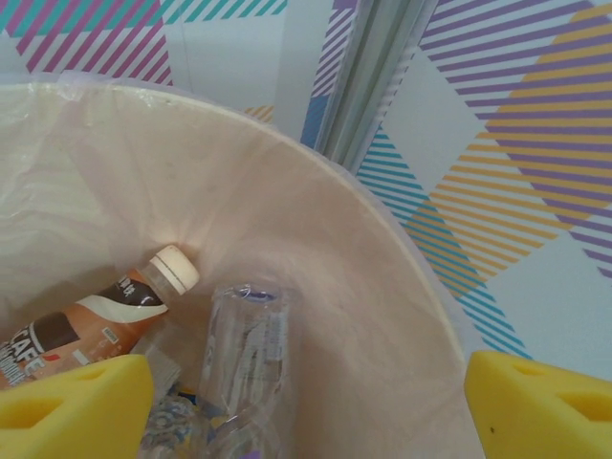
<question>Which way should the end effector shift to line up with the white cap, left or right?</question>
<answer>Left</answer>
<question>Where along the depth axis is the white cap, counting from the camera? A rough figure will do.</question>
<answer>~10in</answer>
